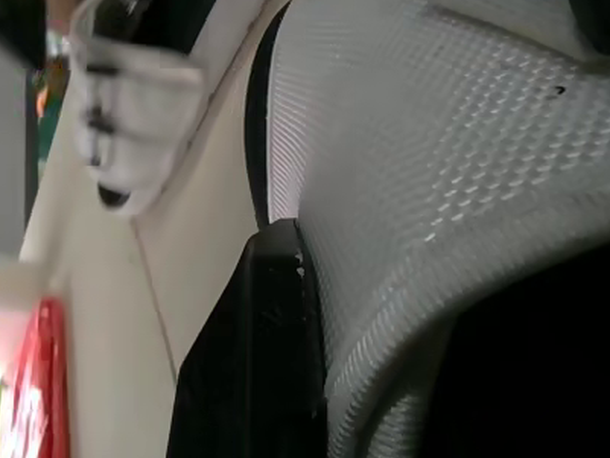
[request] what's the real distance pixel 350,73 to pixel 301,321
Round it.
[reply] Roughly 0.04 m
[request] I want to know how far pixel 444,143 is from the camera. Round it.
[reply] Roughly 0.06 m
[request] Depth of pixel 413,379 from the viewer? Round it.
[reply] Roughly 0.06 m
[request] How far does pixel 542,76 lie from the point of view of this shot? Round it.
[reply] Roughly 0.06 m
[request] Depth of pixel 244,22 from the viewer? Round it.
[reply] Roughly 0.28 m
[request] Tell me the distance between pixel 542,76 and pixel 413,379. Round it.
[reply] Roughly 0.03 m
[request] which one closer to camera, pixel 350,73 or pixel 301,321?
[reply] Pixel 301,321
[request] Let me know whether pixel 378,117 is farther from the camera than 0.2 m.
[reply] No
